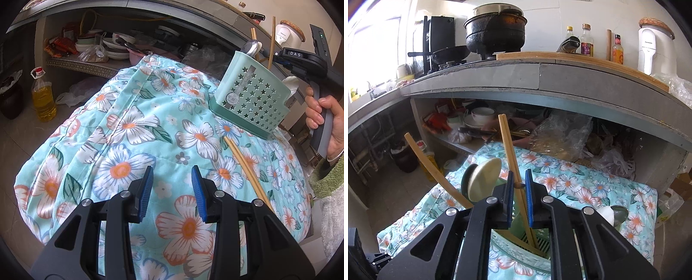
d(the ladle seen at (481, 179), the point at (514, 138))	45.6cm.
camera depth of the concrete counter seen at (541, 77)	23.9cm.
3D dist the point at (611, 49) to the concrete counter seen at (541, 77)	61.4cm.
